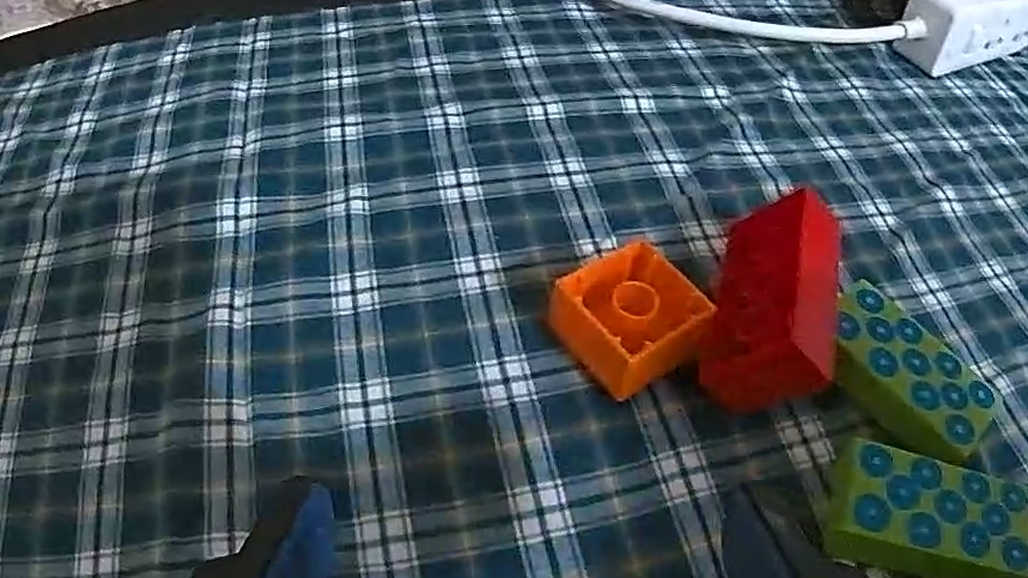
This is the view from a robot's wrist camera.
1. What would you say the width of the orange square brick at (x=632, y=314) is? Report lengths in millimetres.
Approximately 38 millimeters.
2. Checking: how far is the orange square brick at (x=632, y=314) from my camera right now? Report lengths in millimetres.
Approximately 198 millimeters.
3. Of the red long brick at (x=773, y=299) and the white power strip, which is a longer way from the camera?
The white power strip, I'd say.
